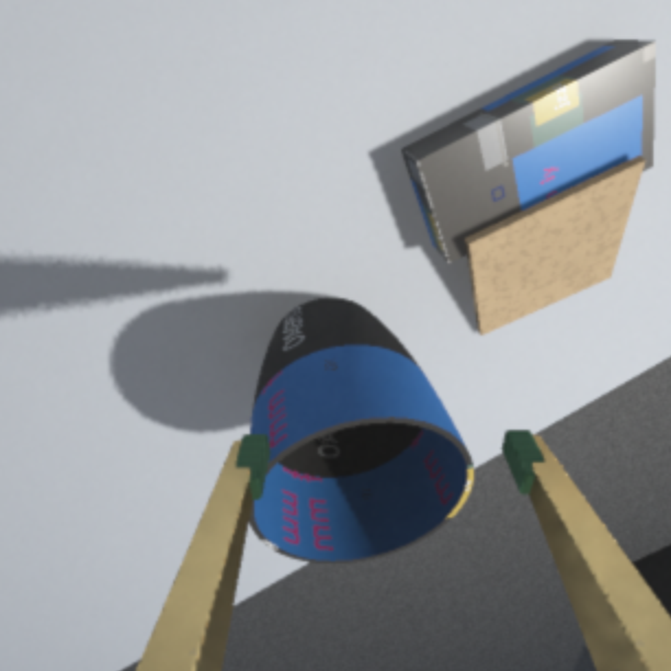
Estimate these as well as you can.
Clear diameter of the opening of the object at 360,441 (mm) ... 81
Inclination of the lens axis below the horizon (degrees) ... 56
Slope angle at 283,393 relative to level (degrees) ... 87
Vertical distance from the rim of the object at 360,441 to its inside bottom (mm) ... 93
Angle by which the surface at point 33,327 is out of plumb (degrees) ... 90
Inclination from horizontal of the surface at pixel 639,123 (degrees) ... 0
